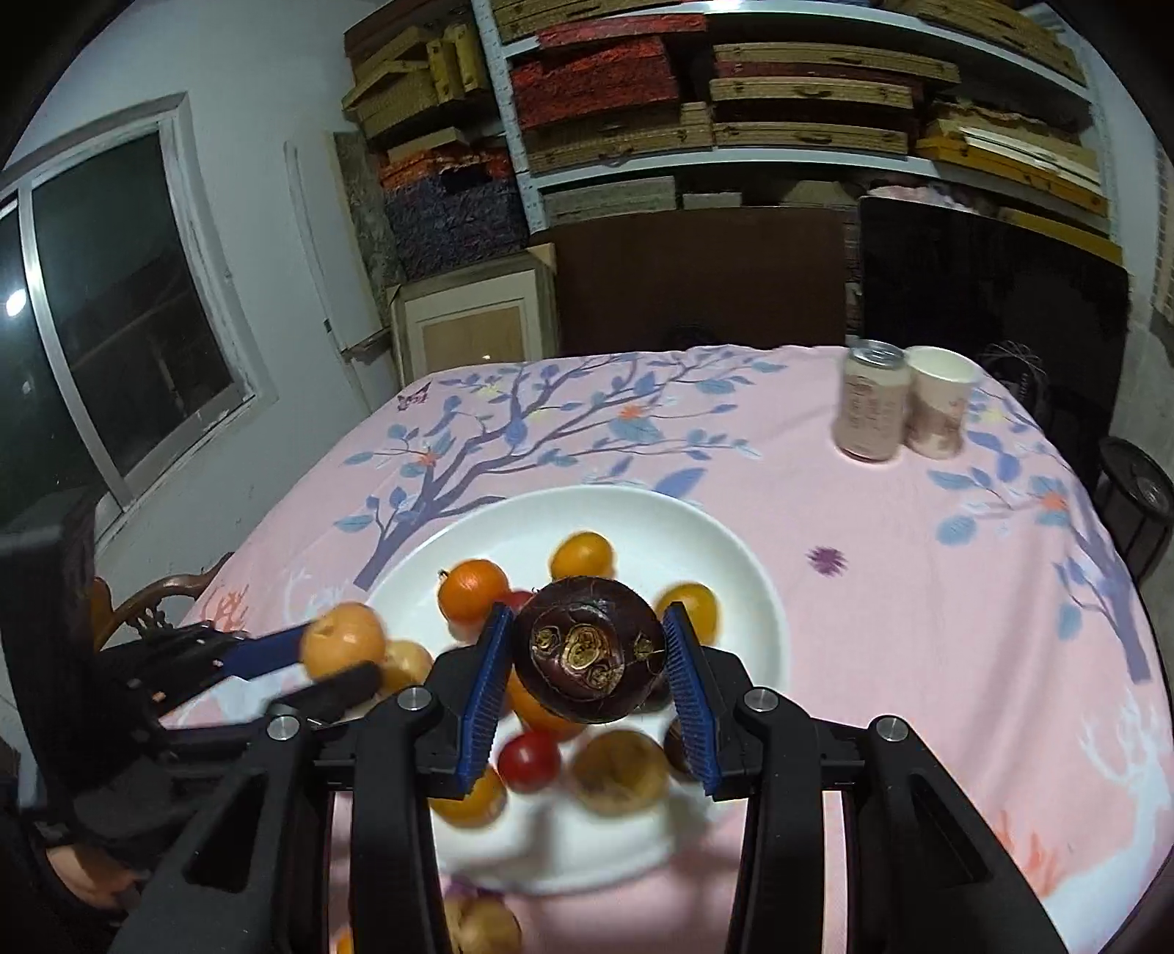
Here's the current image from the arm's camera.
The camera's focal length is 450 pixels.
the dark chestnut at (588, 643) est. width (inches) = 1.6
